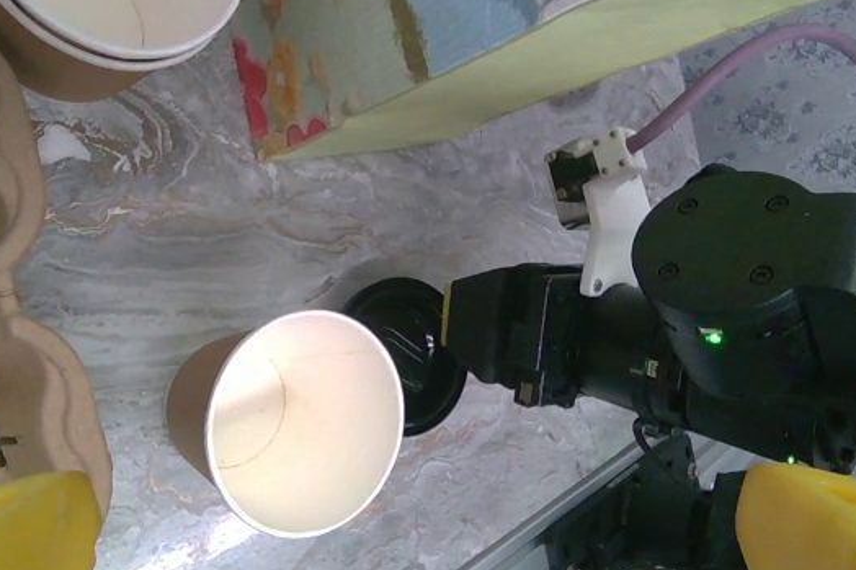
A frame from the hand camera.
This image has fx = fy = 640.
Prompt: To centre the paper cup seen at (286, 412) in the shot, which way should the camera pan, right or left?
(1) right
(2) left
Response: 2

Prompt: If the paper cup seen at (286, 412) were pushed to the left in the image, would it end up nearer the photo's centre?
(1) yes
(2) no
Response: 2

